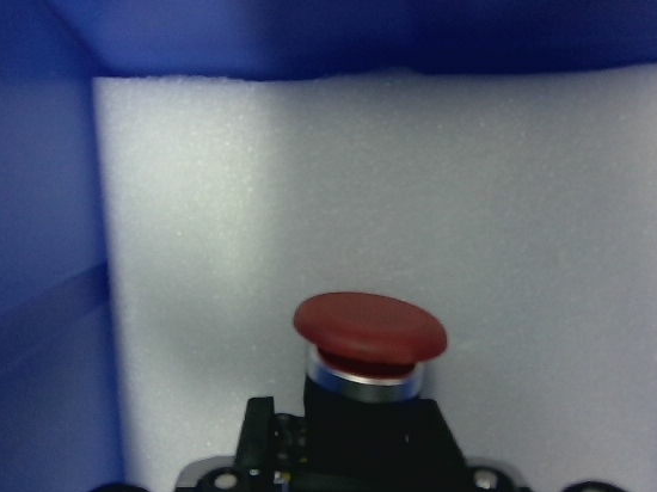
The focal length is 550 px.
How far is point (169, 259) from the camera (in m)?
0.162
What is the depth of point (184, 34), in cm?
14.1
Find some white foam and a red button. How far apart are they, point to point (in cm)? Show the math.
White foam: at (514, 204), depth ≈ 16.0 cm
Red button: at (363, 327), depth ≈ 14.3 cm
Difference in the image plane ≈ 5.6 cm
Depth difference = 16.0 − 14.3 = 1.7 cm
Distance = √(difference in the image plane² + depth difference²) = √(5.6² + 1.7²) = 5.9 cm
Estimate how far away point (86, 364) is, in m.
0.151
